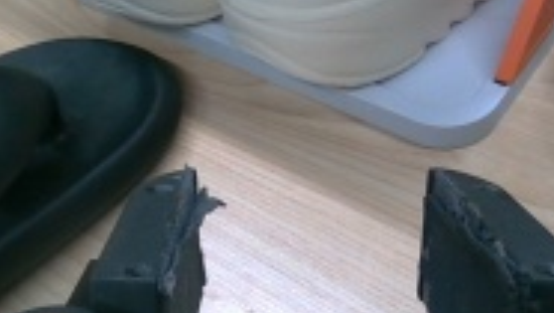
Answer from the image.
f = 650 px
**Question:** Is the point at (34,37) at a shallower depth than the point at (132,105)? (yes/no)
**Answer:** No

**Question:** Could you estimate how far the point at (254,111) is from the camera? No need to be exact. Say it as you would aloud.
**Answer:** Twenty-seven centimetres

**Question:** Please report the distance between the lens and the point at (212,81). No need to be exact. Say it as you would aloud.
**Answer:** Twenty-nine centimetres

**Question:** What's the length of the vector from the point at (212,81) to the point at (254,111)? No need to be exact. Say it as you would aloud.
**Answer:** Three centimetres

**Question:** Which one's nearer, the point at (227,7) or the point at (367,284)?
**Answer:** The point at (367,284)

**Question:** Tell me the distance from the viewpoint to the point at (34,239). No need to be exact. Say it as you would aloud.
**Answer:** Twenty-three centimetres

